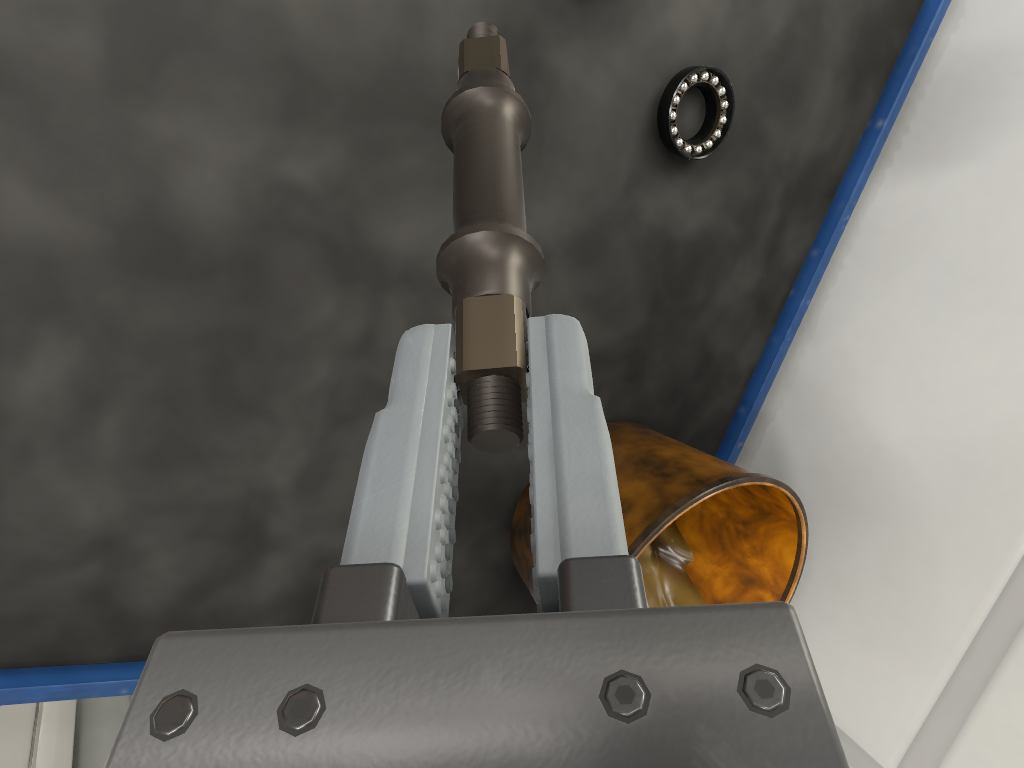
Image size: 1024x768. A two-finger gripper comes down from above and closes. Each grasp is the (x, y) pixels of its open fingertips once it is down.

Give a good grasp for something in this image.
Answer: [[680, 181], [699, 39]]

